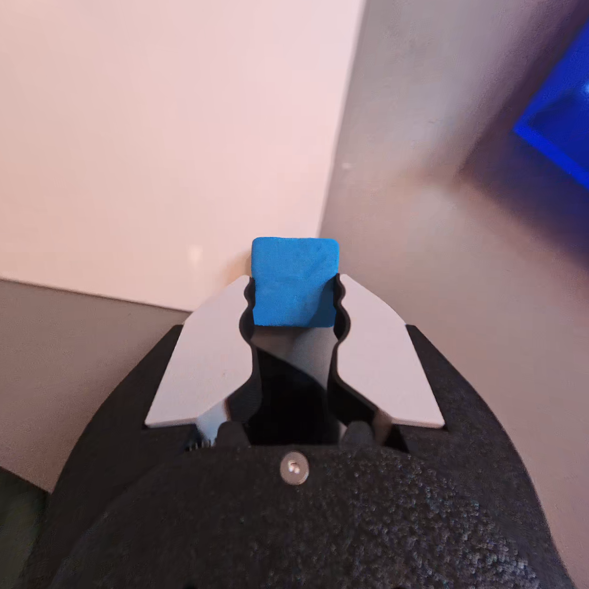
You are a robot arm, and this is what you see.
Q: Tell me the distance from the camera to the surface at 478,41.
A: 16 centimeters
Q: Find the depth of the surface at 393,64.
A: 16 centimeters
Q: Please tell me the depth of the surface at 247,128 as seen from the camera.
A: 15 centimeters
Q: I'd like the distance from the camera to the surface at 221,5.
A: 15 centimeters
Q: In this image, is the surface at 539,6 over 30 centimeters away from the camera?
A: no
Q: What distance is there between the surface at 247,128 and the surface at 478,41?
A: 16 centimeters
